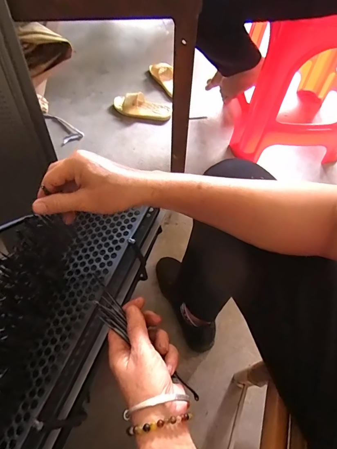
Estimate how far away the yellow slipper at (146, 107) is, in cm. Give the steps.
Edges: (113, 99), (171, 112)
Actual size across the view ≈ 23.0 cm
Apparent size = √((171 - 113)² + (112 - 99)²) = 59 px
Focal length ≈ 300 px
Depth = focal length · actual size / apparent size = 300 · 23.0 / 59 = 116.9 cm
